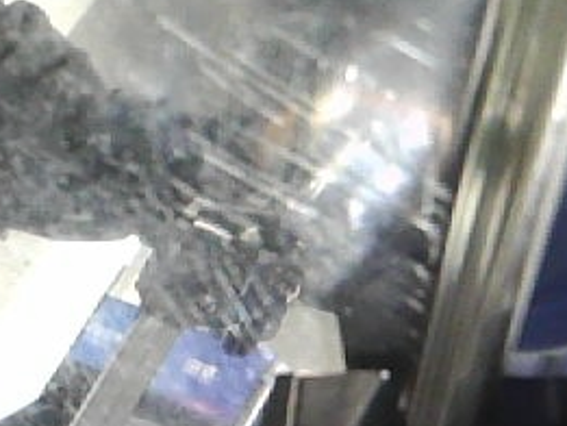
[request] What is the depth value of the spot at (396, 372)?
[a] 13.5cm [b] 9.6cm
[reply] a
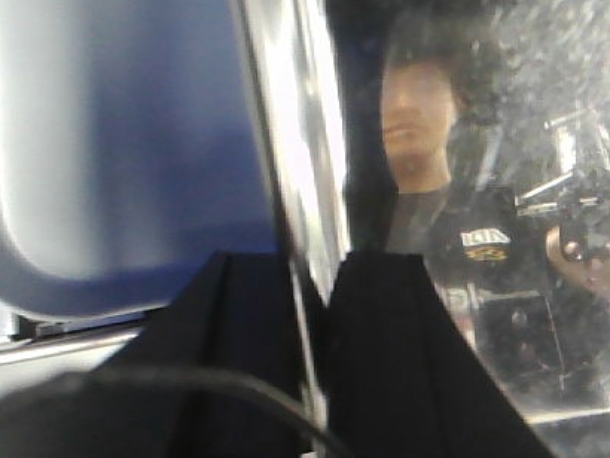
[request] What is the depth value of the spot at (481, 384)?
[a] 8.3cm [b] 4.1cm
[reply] a
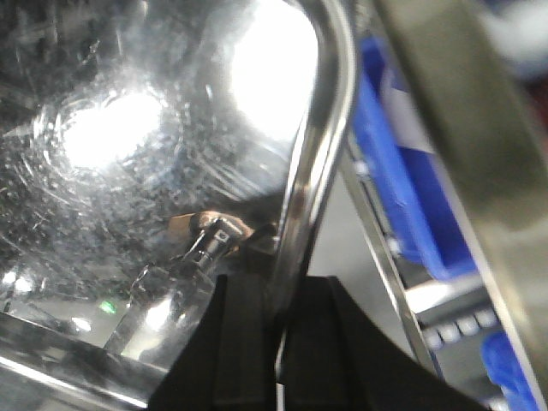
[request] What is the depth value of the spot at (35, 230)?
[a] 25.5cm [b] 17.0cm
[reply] b
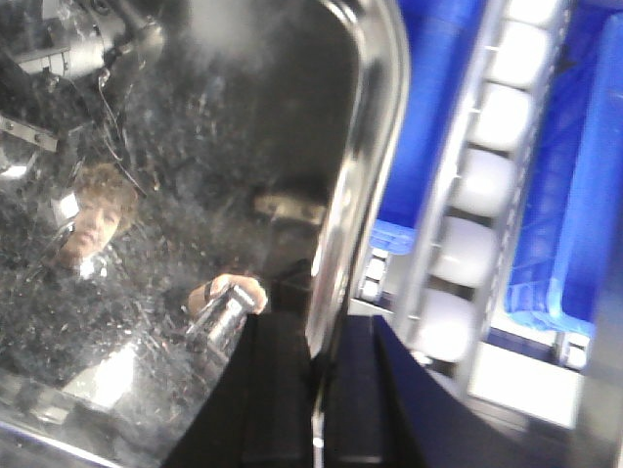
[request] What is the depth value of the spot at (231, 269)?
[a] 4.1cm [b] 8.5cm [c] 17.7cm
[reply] c
